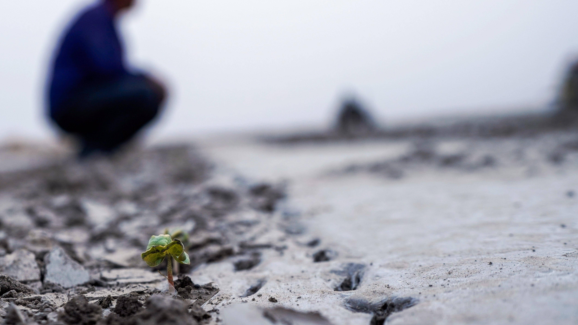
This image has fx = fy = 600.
<question>Please report the distance between the lens and the dark trousers. Tell me briefly.</question>
<answer>Roughly 3.30 m.</answer>
<question>Given 2 m, is the distant blurred figure @ column 102, row 75 nearer the camera than that?</question>
<answer>no</answer>
<question>How far away from the viewer does the blue long-sleeve shirt sit? Tell me briefly.</question>
<answer>It's 3.15 m away.</answer>
<question>I'd like the distance from the camera to the spot at pixel column 97, row 60. Tell me briefly.</question>
<answer>Depth: 3.12 m.</answer>
